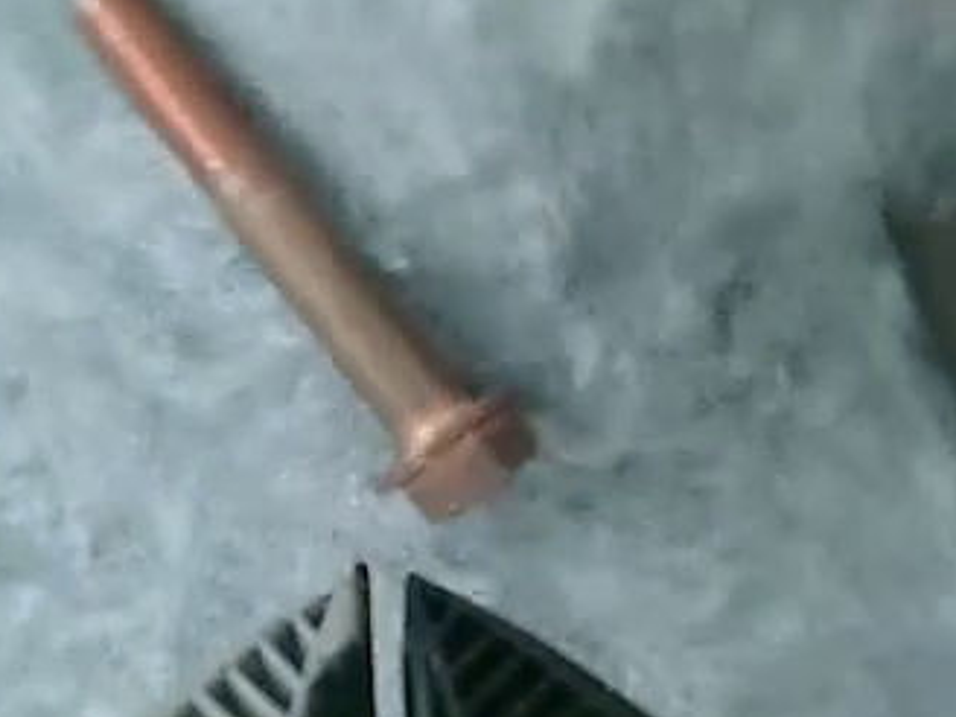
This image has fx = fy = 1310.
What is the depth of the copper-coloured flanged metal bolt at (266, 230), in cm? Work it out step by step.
True size ~ 7.3 cm
Edge pixels: (76, 16), (497, 492)
Size in pixels = sqrt((497 - 76)**2 + (492 - 16)**2) = 635 px
Distance = focal length * true size / size in pixels = 1310 * 7.3 / 635 = 15.1 cm
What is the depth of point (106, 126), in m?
0.156
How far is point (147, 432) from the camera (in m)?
0.159
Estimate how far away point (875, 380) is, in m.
0.151
